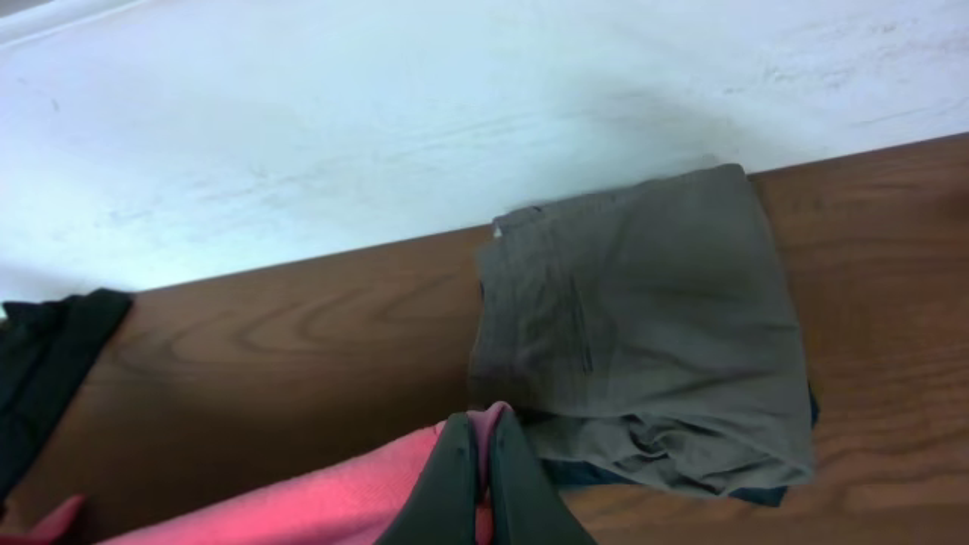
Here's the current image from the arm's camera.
Prompt: The grey-olive garment at (638,342) width? Answer in a sentence.
Response: The grey-olive garment at (638,342) has a width of 10.1 in.

Prompt: Estimate the distance from the camera to the grey-olive garment at (638,342). Answer in a sentence.
Response: The grey-olive garment at (638,342) sits 16.2 in from the camera.

